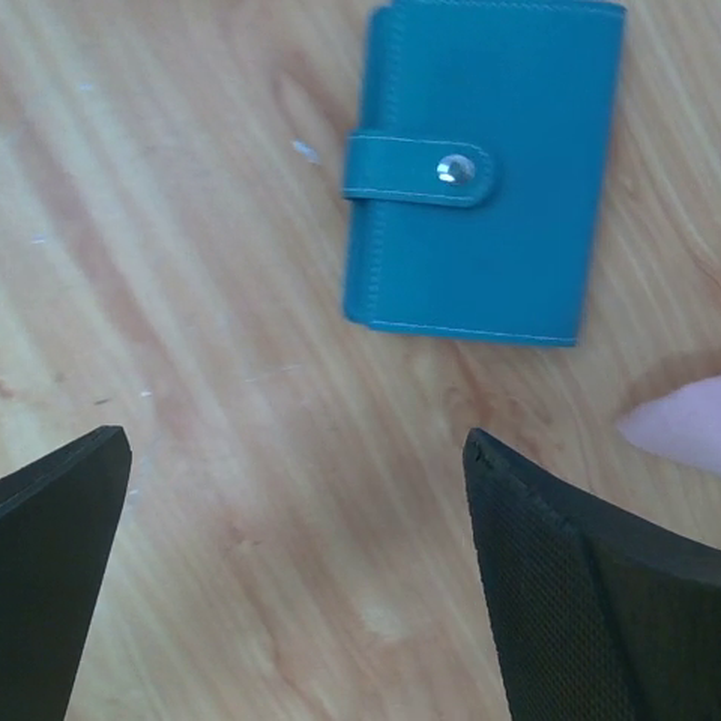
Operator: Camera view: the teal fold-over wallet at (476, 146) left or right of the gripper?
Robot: right
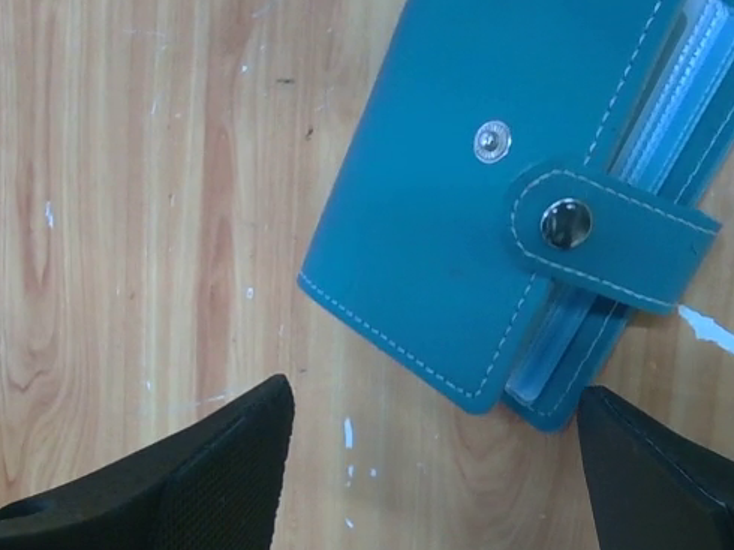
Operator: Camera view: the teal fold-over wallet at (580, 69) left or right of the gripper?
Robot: right
